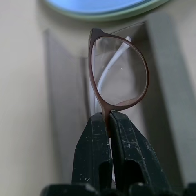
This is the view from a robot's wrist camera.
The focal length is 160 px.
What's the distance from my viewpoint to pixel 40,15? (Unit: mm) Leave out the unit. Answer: 185
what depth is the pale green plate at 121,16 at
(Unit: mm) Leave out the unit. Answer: 143
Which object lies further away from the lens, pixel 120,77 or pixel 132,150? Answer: pixel 120,77
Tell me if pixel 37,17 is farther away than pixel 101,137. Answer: yes
